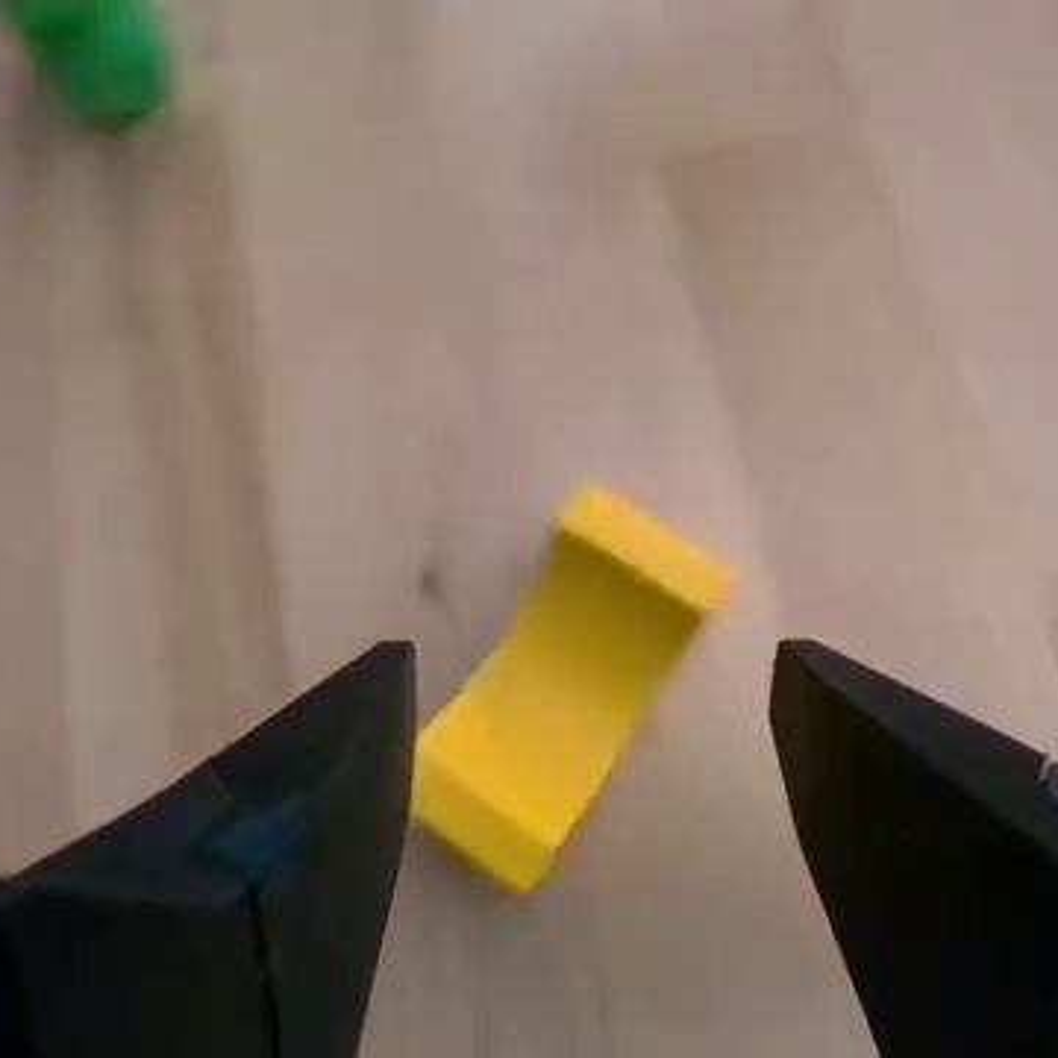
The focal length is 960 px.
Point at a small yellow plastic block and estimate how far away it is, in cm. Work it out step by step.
Pixel: (521, 747)
Endpoints: (454, 844), (660, 526)
Apparent span = √((660 - 454)² + (844 - 526)²) = 379 px
Real span ≈ 6.0 cm
Distance = focal length × real span / apparent span = 960 × 6.0 / 379 = 15.2 cm
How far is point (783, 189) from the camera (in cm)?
20.3
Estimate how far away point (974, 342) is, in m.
0.189
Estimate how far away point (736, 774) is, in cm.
17.1
